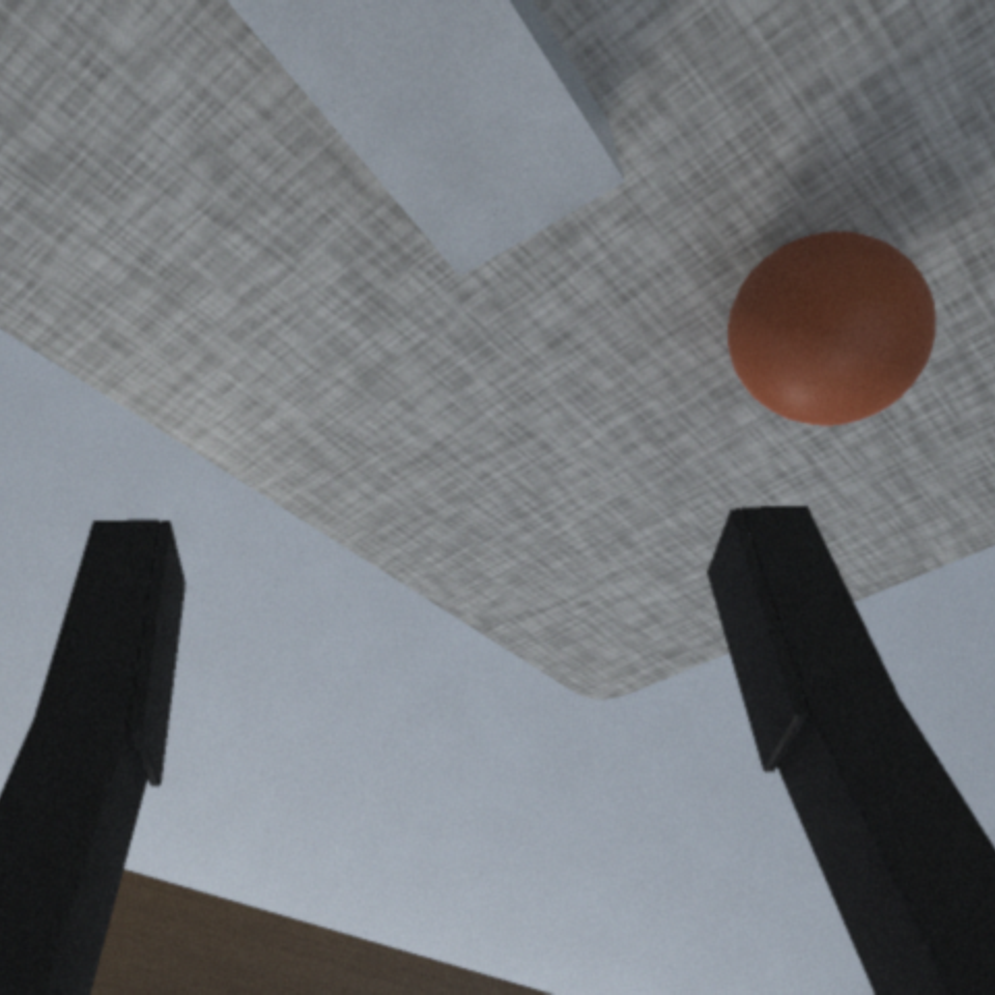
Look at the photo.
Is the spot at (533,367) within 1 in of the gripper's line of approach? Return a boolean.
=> False
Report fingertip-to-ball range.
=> ~4.9 in
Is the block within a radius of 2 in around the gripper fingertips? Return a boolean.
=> False
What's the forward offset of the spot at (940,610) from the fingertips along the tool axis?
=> ~4.8 in
